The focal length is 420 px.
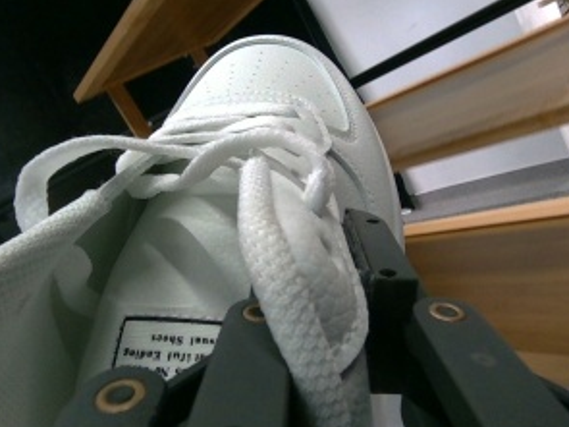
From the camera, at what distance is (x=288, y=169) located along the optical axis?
0.106 metres

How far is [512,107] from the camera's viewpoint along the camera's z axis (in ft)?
0.755

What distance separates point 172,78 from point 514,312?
4.711 ft

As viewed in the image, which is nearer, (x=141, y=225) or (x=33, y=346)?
(x=33, y=346)

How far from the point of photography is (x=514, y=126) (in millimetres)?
212

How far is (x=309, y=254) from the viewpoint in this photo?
3.00 inches

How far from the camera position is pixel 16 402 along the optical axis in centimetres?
8.2

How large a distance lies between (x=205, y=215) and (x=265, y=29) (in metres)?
1.856

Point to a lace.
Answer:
(290, 279)

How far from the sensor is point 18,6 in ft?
4.040

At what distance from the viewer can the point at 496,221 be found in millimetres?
475

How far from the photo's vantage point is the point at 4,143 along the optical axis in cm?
118.4

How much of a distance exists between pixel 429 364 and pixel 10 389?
7.8 cm

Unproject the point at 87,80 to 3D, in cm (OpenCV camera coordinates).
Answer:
(-20.5, -13.9, 44.0)

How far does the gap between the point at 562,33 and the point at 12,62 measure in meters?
1.370

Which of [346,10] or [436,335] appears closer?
[436,335]

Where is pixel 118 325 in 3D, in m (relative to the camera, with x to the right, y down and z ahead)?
(-0.041, 0.027, 0.102)
